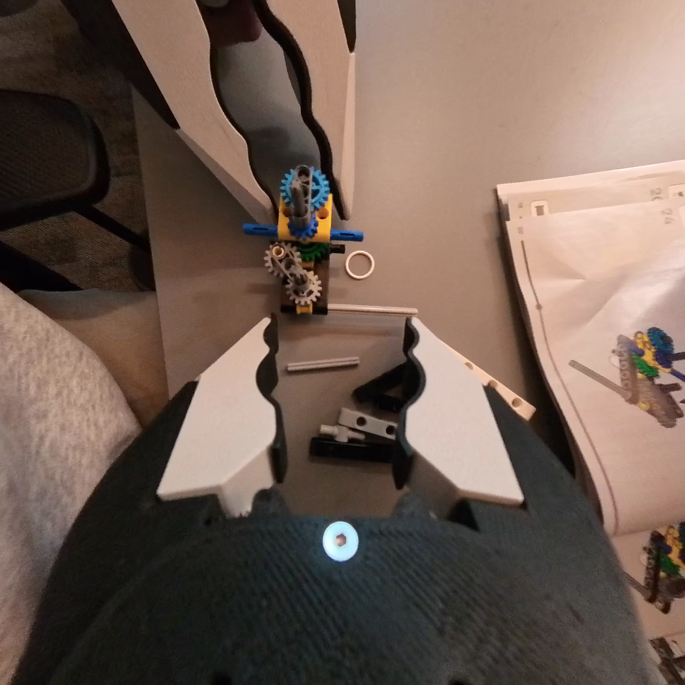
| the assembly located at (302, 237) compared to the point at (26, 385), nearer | the assembly located at (302, 237) |
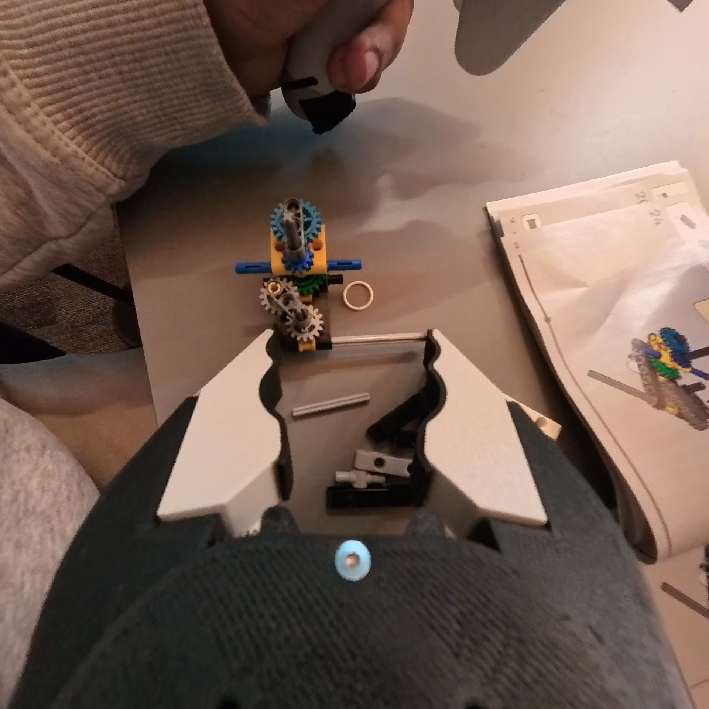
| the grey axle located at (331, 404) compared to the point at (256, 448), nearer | the point at (256, 448) |
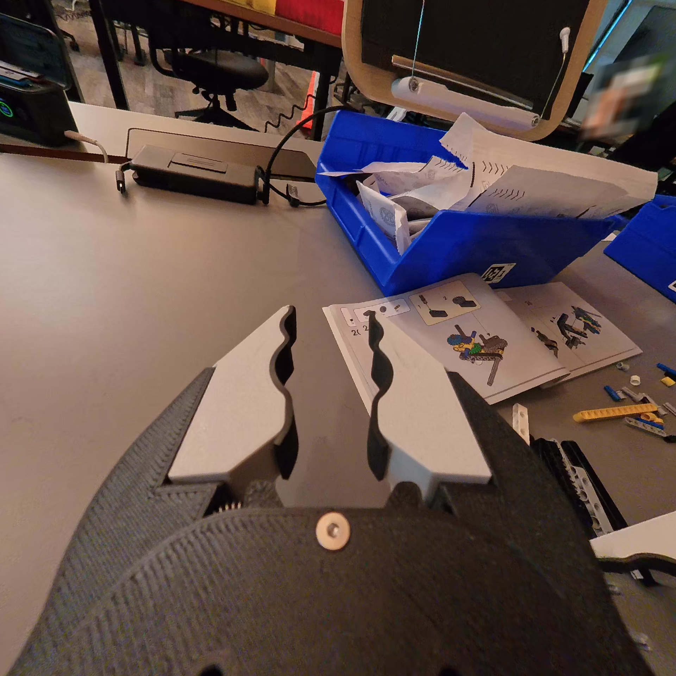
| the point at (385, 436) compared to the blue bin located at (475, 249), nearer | the point at (385, 436) |
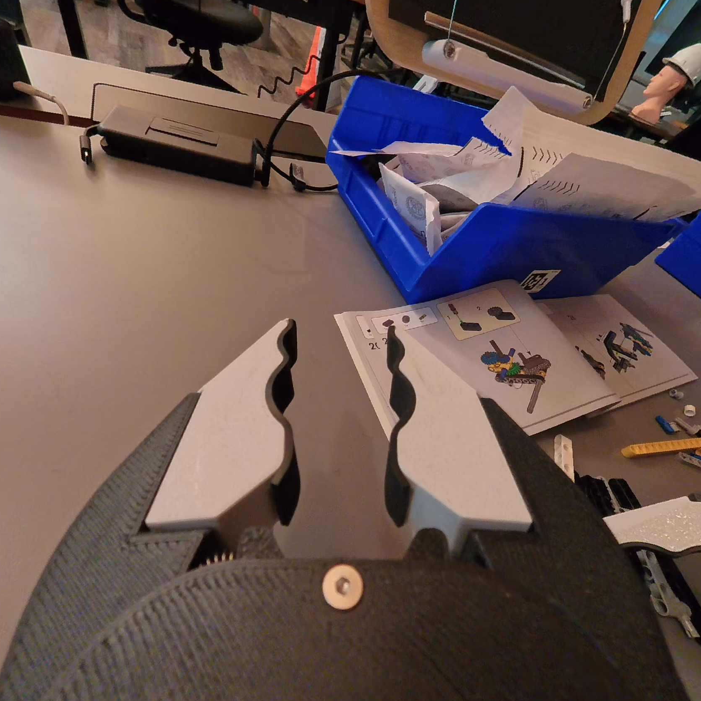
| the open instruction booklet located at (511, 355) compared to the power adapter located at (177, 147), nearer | the open instruction booklet |
